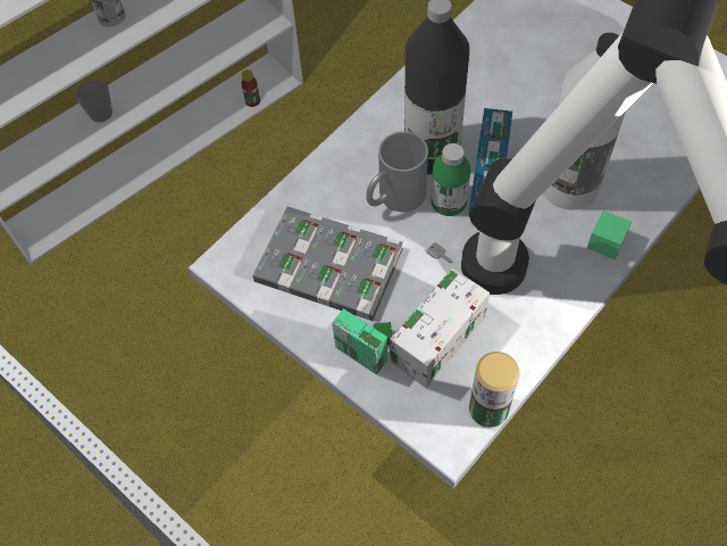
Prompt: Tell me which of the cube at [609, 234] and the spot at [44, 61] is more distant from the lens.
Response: I'd go with the spot at [44, 61].

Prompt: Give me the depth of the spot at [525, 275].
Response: It's roughly 1.33m from the lens.

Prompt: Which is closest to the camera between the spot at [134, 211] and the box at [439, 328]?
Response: The box at [439, 328], by the look of it.

